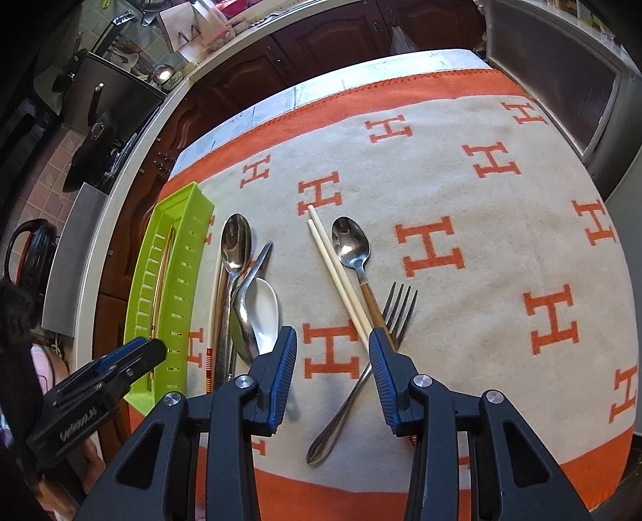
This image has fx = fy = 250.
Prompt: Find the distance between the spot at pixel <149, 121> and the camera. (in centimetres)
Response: 51

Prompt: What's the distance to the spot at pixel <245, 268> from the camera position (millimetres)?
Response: 240

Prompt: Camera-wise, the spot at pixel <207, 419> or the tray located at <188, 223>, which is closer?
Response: spot at pixel <207, 419>

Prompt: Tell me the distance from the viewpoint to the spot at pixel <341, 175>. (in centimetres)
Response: 23

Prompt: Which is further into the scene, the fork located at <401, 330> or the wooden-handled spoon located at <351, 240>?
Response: wooden-handled spoon

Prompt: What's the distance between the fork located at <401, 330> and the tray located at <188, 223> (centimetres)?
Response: 26

